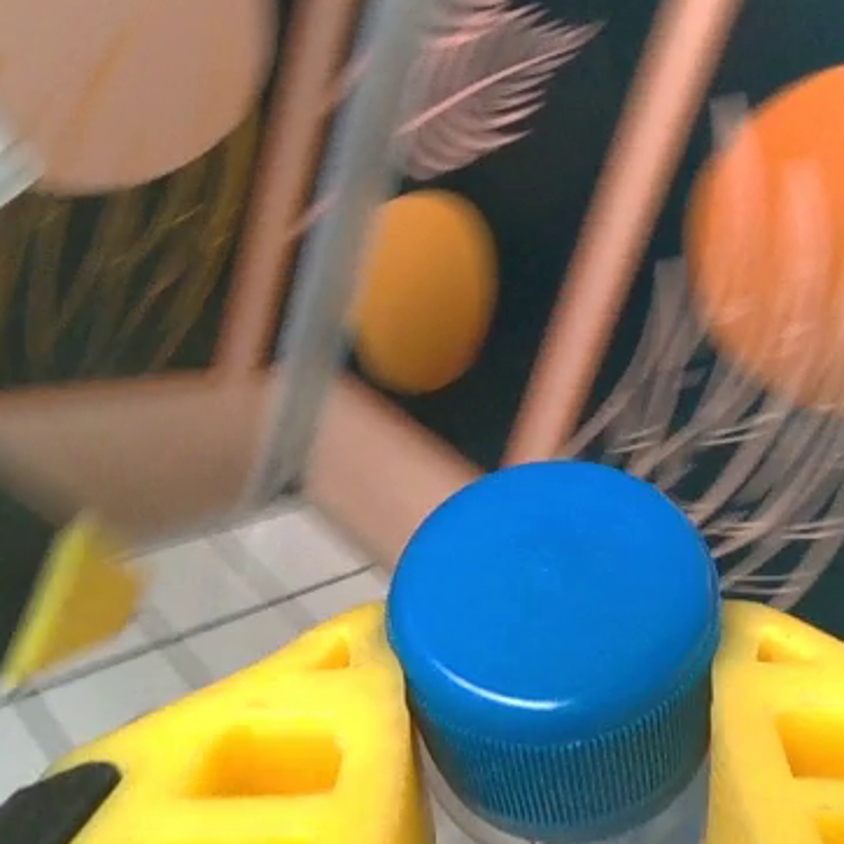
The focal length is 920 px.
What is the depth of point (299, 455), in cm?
91.6
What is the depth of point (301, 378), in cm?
88.1
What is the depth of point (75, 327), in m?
0.699
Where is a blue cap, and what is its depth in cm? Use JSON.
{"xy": [556, 593], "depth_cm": 7.4}
